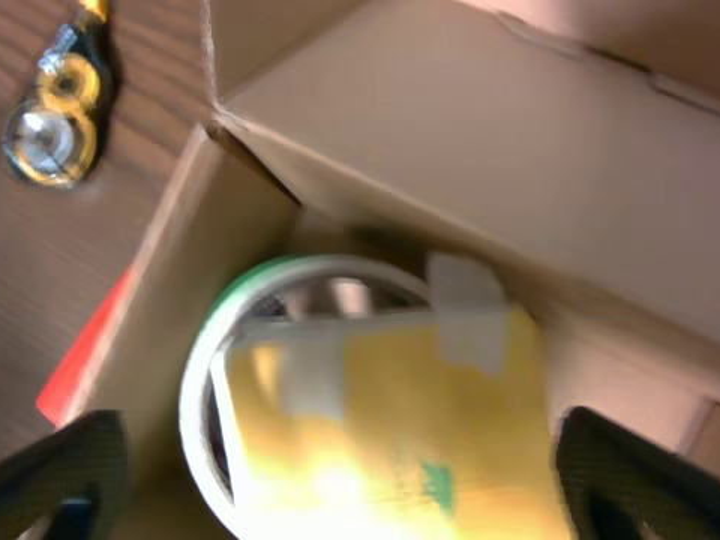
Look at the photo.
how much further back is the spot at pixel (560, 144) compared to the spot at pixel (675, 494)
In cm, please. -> 6.9
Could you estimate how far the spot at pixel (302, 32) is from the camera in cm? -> 13.8
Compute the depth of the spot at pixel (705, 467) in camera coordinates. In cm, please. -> 19.5
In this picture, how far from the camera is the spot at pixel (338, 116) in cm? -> 12.4
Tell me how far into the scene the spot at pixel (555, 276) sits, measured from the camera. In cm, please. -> 11.4
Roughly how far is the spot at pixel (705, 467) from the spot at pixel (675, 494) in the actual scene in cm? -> 16.9
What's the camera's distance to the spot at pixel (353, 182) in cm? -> 12.1
